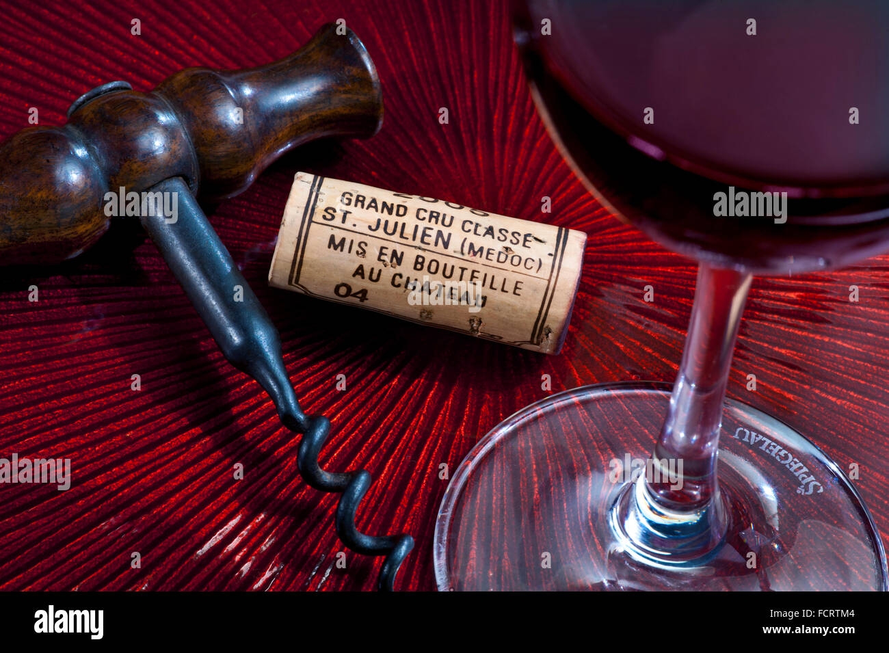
* **the glass stem at 699,394 depth from viewpoint (millimetres):** 191
* **the wine cork at 429,260 depth (from camera) (millimetres):** 220
* **the metal corkscrew spiral at 262,359 → point 532,261 length (millimetres):** 48
